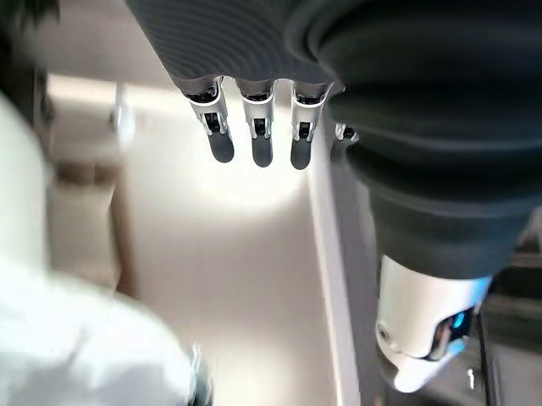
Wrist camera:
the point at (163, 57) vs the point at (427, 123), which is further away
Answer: the point at (163, 57)
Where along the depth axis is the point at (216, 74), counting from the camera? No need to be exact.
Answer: 9 centimetres
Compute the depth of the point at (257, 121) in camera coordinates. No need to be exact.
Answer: 17 centimetres
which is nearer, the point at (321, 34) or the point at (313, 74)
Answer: the point at (321, 34)
